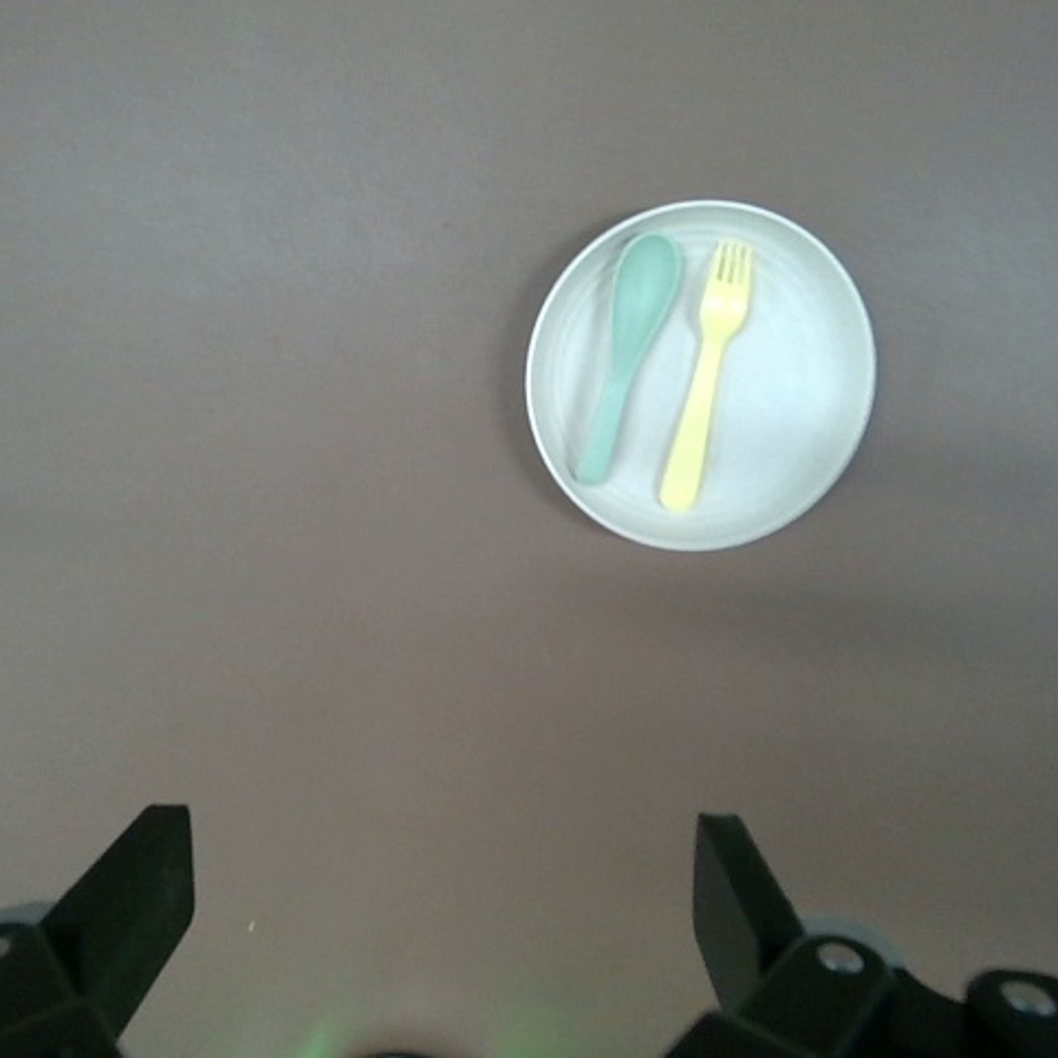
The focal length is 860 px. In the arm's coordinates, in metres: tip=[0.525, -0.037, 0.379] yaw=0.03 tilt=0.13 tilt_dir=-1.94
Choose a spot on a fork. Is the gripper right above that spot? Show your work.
Fork: pixel (728, 276)
Going straight down, the gripper lands at: (513, 508)
Gap right in the picture ≈ 0.125 m
Gap up in the picture ≈ 0.137 m
Picture right, in the arm's axes = (cos(yaw), sin(yaw)) = (cos(0.03), sin(0.03)) = (1.000, 0.030)
Picture up, in the arm's axes = (-sin(yaw), cos(yaw)) = (-0.030, 1.000)
Move = gap right × picture right + gap up × picture up = 0.125 × (1.000, 0.030) + 0.137 × (-0.030, 1.000) = (0.121, 0.141) m
Goal = tip + move = (0.525, -0.037) + (0.121, 0.141) = (0.646, 0.104) m
Distance to move = √(0.121² + 0.141²) = 0.186 m
Lined up (within 0.02 m)? 0.186 ≥ 0.02, so no
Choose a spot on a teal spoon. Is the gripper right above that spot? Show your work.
Teal spoon: pixel (651, 265)
Going straight down, the gripper lands at: (513, 508)
Gap right in the picture ≈ 0.080 m
Gap up in the picture ≈ 0.144 m
Picture right, in the arm's axes = (cos(yaw), sin(yaw)) = (cos(0.03), sin(0.03)) = (1.000, 0.030)
Picture up, in the arm's axes = (-sin(yaw), cos(yaw)) = (-0.030, 1.000)
Move = gap right × picture right + gap up × picture up = 0.080 × (1.000, 0.030) + 0.144 × (-0.030, 1.000) = (0.076, 0.146) m
Goal = tip + move = (0.525, -0.037) + (0.076, 0.146) = (0.601, 0.109) m
Distance to move = √(0.076² + 0.146²) = 0.165 m
Lined up (within 0.02 m)? 0.165 ≥ 0.02, so no
